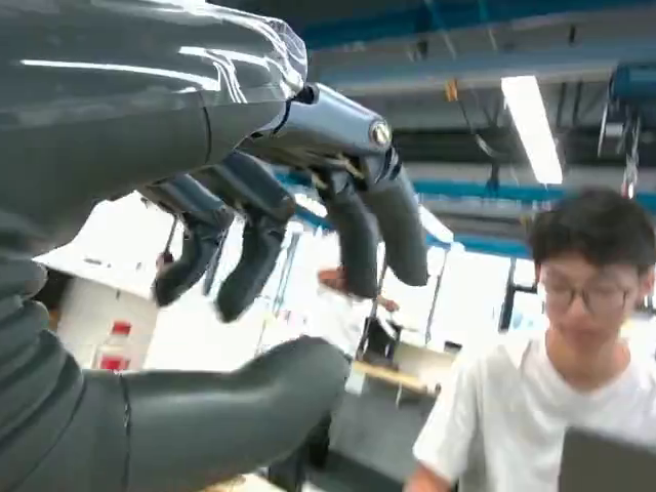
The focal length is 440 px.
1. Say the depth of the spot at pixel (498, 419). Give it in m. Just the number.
0.693
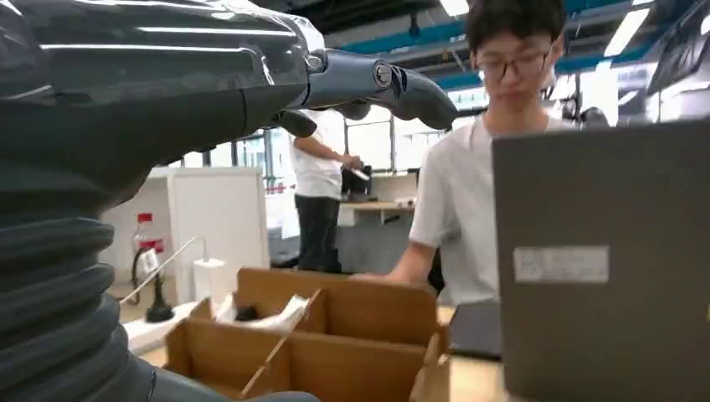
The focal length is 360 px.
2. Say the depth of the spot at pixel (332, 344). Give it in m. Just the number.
0.225
